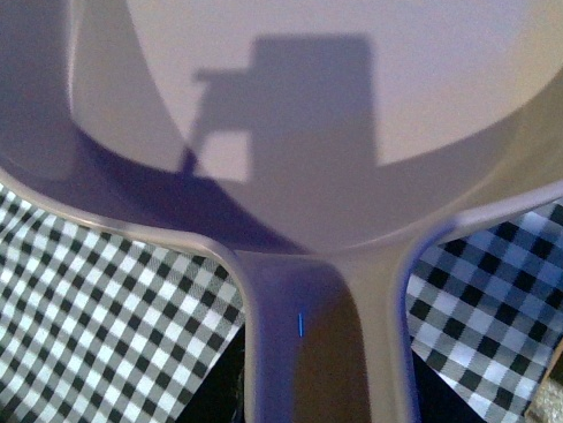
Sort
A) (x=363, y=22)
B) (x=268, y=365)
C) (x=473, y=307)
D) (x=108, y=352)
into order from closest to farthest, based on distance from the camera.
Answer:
(x=268, y=365), (x=363, y=22), (x=473, y=307), (x=108, y=352)

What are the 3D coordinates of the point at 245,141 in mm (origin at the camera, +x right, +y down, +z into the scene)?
(-13, -26, 170)

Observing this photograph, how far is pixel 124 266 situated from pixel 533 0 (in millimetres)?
282

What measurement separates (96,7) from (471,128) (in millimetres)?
162

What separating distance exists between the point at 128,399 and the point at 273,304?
0.260 metres

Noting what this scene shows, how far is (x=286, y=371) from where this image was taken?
80 millimetres

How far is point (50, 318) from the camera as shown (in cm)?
33.6

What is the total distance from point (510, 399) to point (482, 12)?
198 millimetres

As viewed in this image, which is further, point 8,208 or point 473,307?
point 8,208

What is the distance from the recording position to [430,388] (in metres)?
0.077

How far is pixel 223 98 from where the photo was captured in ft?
0.579

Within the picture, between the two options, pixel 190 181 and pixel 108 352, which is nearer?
pixel 190 181

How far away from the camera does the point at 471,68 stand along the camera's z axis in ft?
0.521

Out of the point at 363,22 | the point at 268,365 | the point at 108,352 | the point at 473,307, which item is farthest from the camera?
the point at 108,352

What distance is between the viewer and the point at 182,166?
175mm

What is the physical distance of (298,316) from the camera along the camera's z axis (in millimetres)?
90

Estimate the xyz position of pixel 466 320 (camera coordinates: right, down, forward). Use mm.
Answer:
(104, 61, 255)

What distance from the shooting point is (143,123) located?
18.4cm

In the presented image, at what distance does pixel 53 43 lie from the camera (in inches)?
7.63

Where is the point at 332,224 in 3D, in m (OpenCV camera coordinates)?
(0.017, 0.004, 0.151)

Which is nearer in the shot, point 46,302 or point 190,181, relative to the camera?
point 190,181

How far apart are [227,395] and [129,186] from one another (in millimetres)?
121

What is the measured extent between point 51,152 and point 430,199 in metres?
0.137
